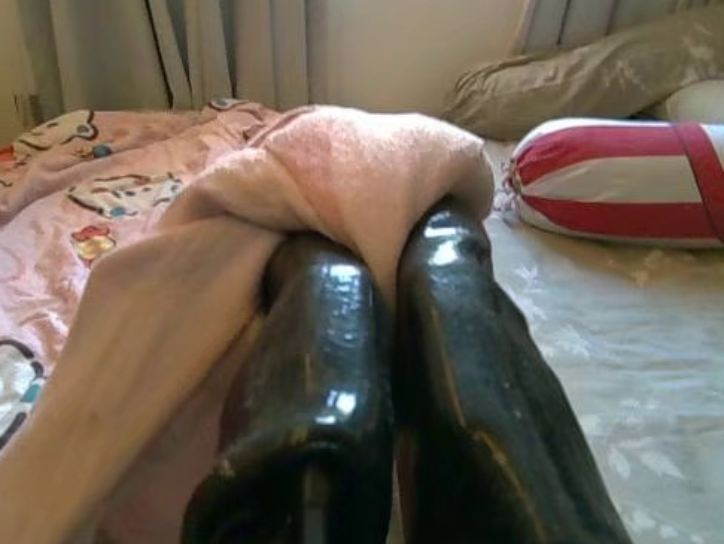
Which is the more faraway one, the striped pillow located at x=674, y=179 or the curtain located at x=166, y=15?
curtain
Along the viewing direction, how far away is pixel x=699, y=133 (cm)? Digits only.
90
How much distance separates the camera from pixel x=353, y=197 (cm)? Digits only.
8
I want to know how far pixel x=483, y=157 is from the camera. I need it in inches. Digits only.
4
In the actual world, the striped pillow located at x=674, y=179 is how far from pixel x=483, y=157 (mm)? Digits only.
904
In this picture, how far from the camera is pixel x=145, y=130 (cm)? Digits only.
127
